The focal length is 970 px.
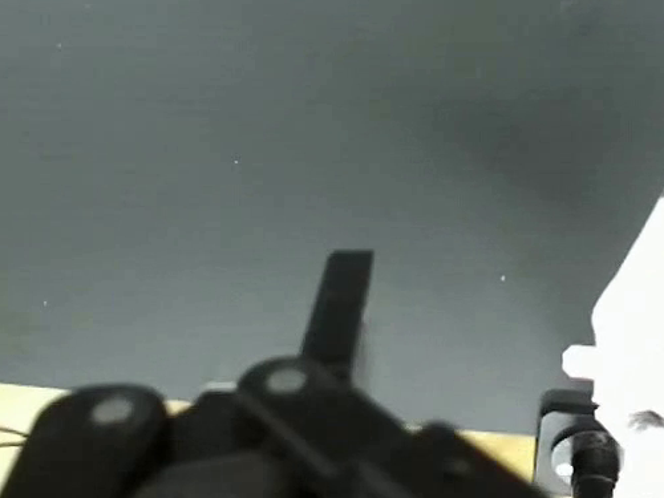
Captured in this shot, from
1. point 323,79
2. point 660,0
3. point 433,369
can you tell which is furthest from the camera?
point 433,369

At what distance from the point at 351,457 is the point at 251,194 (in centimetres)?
48.4

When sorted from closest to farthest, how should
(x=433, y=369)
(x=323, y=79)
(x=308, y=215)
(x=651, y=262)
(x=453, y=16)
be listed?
1. (x=651, y=262)
2. (x=453, y=16)
3. (x=323, y=79)
4. (x=308, y=215)
5. (x=433, y=369)

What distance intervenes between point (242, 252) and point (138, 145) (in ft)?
0.29

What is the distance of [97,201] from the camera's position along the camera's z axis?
1.985 ft

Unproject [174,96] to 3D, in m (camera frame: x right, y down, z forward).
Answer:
(-0.086, -0.085, 0.549)

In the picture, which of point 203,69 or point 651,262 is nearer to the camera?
point 651,262

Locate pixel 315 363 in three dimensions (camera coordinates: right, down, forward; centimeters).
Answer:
(-0.2, 1.4, 12.2)

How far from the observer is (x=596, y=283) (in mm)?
563

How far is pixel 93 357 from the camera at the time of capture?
2.247 ft

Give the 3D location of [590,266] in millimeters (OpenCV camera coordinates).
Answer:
(151, 10, 556)

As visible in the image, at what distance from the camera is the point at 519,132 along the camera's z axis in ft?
1.69

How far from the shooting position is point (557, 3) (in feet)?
1.53

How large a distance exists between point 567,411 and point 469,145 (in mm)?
200

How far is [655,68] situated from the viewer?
474 mm

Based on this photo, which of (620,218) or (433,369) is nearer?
(620,218)

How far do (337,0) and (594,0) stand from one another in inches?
5.10

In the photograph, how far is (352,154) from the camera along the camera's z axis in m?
0.55

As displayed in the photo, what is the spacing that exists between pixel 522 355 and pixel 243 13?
0.883 feet

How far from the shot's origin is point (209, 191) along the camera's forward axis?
1.913 feet

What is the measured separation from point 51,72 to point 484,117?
0.24 m

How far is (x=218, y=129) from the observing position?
555mm

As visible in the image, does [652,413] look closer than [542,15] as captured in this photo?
Yes
